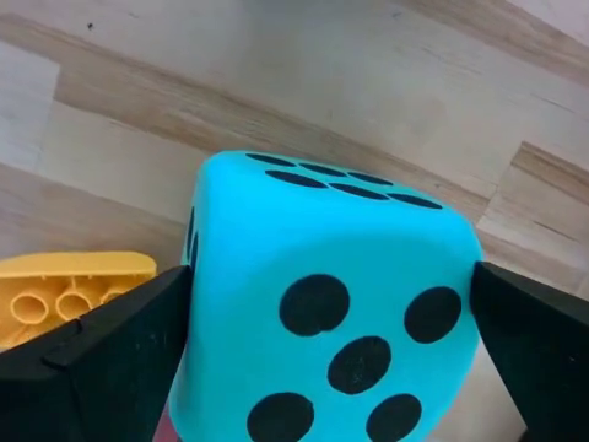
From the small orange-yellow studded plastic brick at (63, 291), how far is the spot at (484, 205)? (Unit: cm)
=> 17.2 cm
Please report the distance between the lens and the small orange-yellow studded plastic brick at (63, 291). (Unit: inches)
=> 5.6 in
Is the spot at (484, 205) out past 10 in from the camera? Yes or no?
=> No
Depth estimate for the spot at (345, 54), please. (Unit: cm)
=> 14.6 cm
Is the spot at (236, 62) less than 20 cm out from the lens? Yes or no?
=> Yes
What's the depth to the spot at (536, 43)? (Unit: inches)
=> 6.0 in
